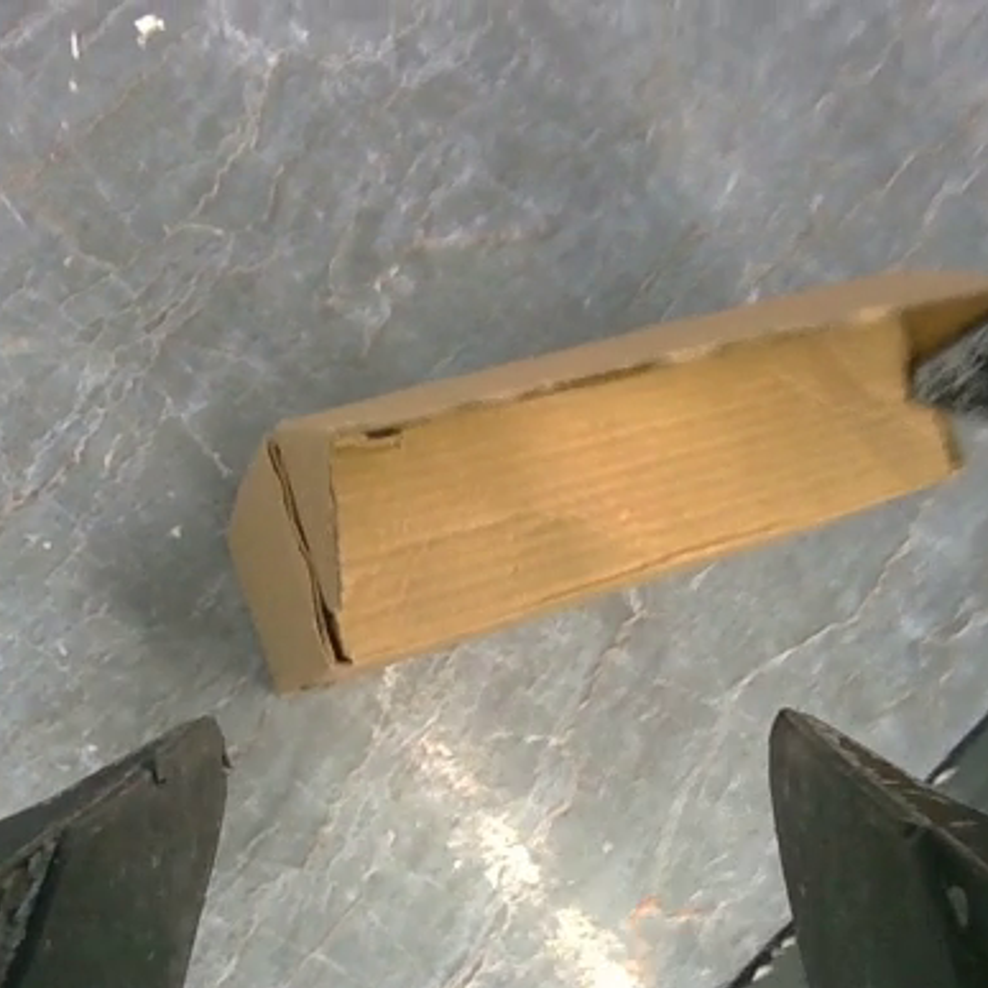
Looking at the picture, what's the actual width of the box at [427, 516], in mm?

About 54 millimeters

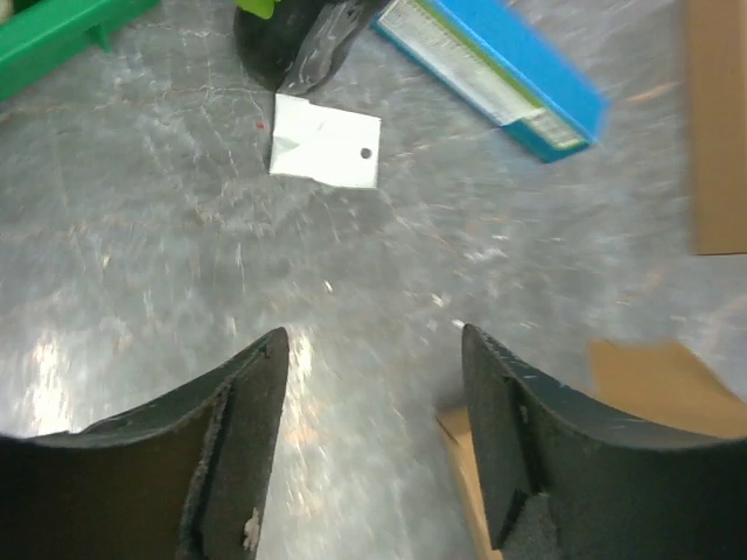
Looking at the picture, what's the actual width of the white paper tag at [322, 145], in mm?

About 48 millimeters

